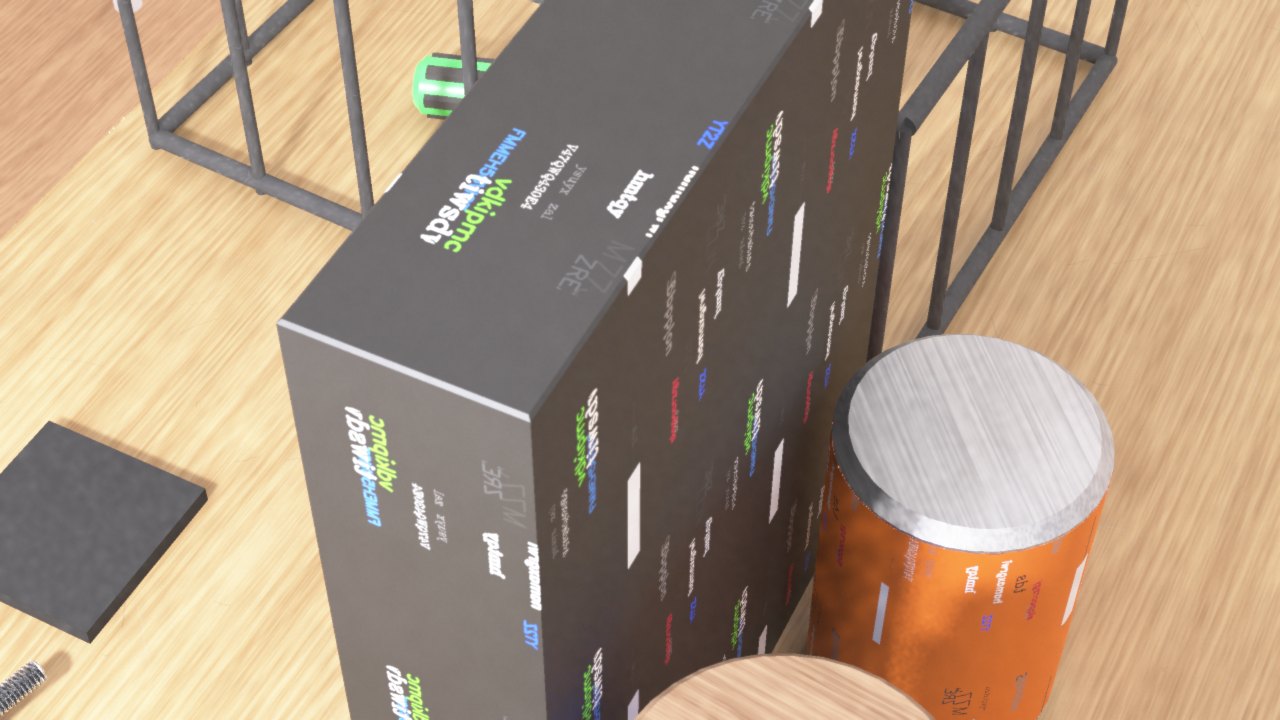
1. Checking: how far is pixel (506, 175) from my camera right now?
15.5 in.
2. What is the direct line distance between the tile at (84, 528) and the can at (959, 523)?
11.2 in.
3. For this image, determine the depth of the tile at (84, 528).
25.5 in.
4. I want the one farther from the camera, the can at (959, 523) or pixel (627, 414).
The can at (959, 523).
